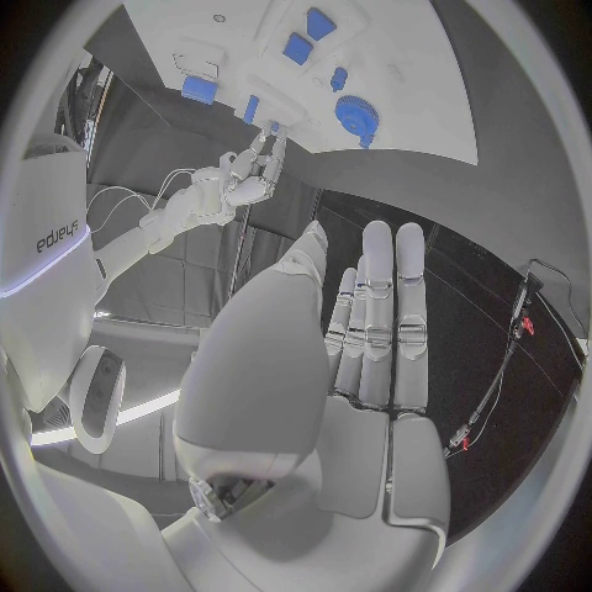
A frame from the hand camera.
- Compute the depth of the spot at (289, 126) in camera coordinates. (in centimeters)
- It's about 28.2 centimeters away.
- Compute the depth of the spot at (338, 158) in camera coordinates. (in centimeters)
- It's about 36.4 centimeters away.
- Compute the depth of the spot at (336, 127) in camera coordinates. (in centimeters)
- It's about 23.2 centimeters away.
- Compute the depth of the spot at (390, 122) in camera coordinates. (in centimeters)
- It's about 15.2 centimeters away.
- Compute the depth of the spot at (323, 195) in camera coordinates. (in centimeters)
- It's about 106.3 centimeters away.
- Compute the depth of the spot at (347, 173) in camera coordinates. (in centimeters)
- It's about 43.4 centimeters away.
